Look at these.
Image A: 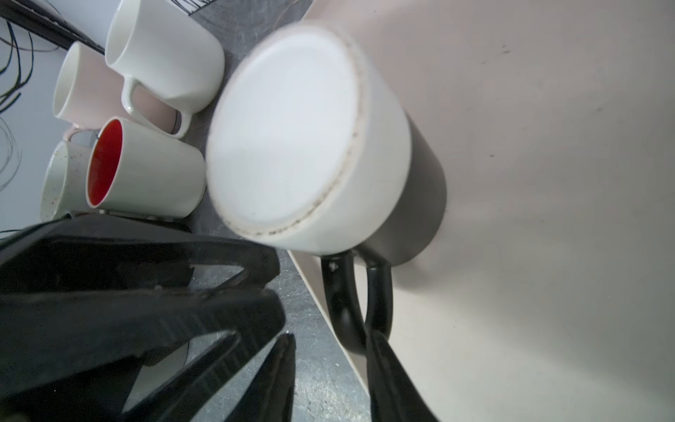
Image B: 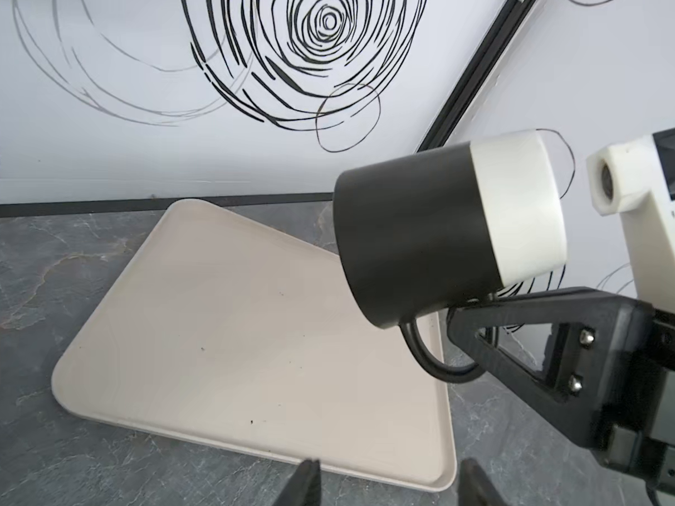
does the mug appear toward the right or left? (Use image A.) Left.
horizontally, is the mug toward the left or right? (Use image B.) Right.
